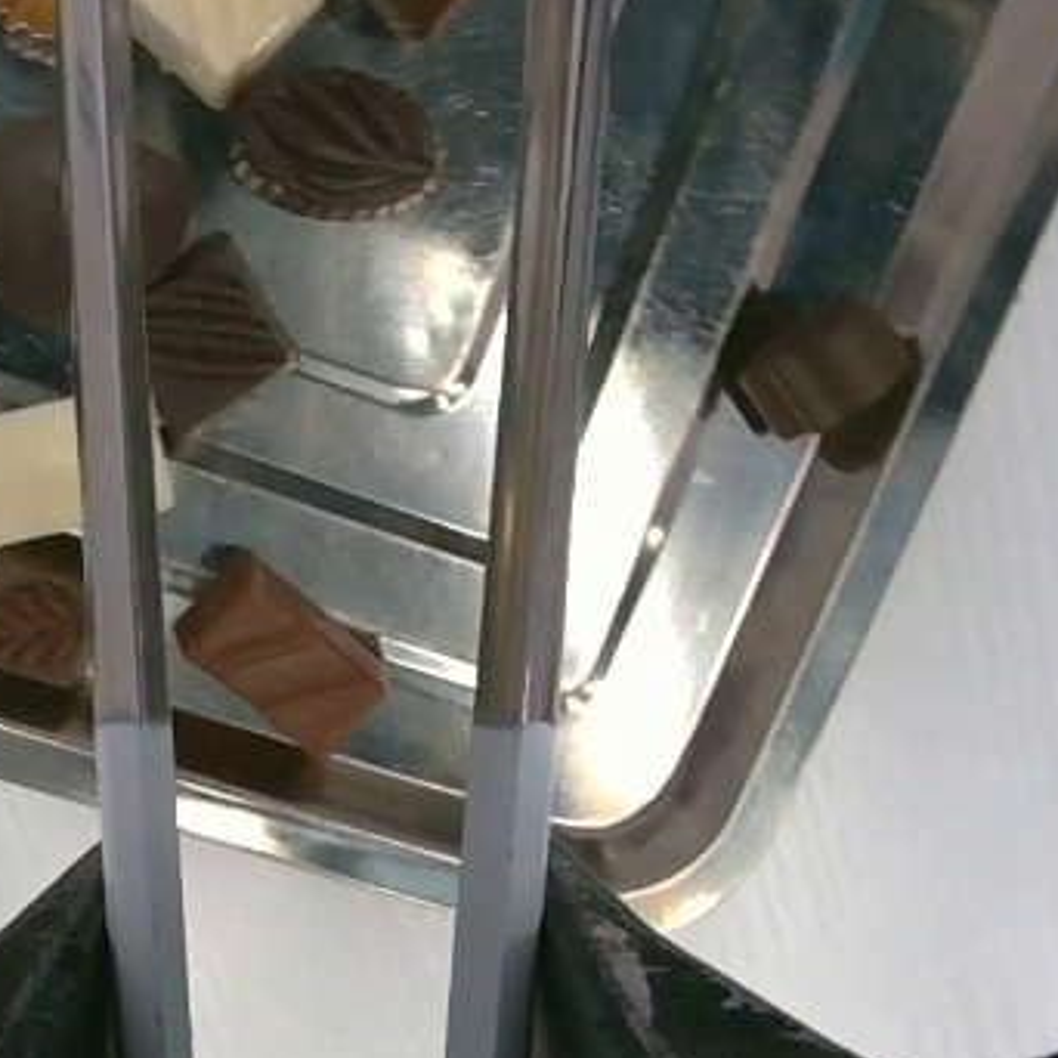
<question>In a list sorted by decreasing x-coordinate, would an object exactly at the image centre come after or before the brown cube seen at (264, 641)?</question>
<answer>Before.</answer>
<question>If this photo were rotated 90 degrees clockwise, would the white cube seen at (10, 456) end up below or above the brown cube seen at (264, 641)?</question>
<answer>Above.</answer>
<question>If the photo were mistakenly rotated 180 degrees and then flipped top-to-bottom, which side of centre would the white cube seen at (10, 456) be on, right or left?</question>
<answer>Right.</answer>
